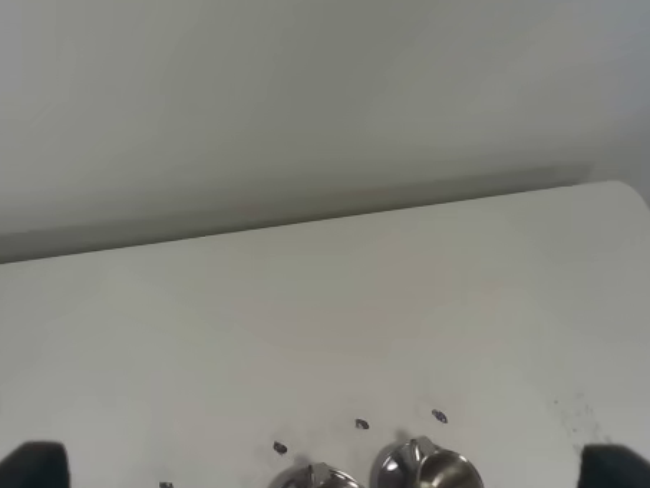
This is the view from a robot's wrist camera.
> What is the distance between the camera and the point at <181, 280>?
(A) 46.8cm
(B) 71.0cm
(B)
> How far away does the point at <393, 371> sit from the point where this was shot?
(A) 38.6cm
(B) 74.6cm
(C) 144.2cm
(B)
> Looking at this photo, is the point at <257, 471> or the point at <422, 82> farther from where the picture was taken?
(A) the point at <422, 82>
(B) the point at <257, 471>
(A)
